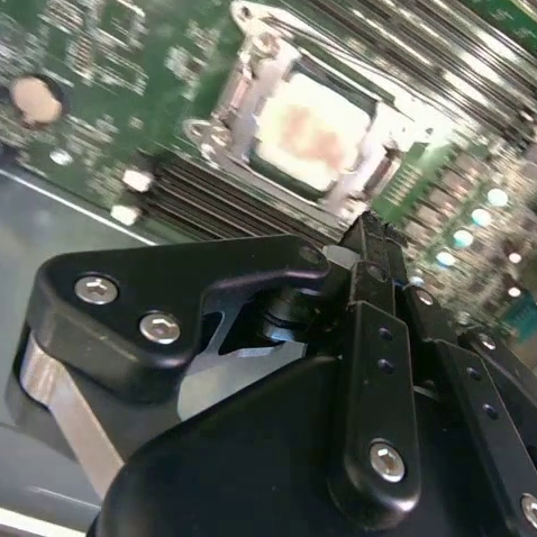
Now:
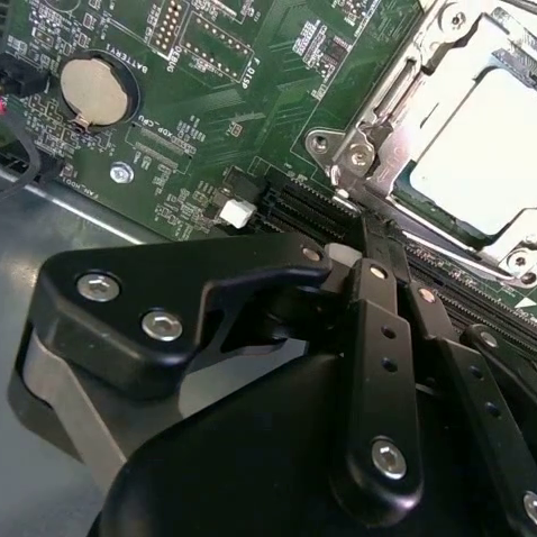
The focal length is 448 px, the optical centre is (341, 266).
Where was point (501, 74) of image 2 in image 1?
[302, 76]
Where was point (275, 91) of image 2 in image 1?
[160, 95]
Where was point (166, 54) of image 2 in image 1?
[84, 73]
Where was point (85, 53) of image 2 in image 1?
[29, 74]
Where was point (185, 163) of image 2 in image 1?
[106, 148]
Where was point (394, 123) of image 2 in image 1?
[240, 114]
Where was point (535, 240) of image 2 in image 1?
[359, 195]
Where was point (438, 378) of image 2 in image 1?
on the gripper
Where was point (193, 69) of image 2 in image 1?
[103, 82]
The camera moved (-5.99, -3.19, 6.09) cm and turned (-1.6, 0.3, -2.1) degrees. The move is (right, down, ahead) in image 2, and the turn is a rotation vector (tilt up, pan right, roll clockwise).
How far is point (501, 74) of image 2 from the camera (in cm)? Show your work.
In image 1: (302, 76)
Lens distortion: small
Corrected for the turn = (302, 76) rotated by (1.6, -0.3, 2.1) degrees = (306, 60)
Disparity in x = 306 - 501 = -195 px
Pixels from centre = 306 - 341 = -35 px
Depth = (focal length * move right - pixels from centre * move ahead) / disparity = (448 * (-5.99) - (-35) * 6.09) / (-195) = (-2683.52 - (-213.15)) / (-195) = -2470.37 / (-195) = 12.7 cm
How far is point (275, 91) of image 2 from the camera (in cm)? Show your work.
In image 1: (160, 95)
Lens distortion: small
Corrected for the turn = (160, 95) rotated by (1.6, -0.3, 2.1) degrees = (162, 73)
Disparity in x = 162 - 275 = -113 px
Pixels from centre = 162 - 341 = -179 px
Depth = (focal length * move right - pixels from centre * move ahead) / disparity = (448 * (-5.99) - (-179) * 6.09) / (-113) = (-2683.52 - (-1090.11)) / (-113) = -1593.41 / (-113) = 14.1 cm
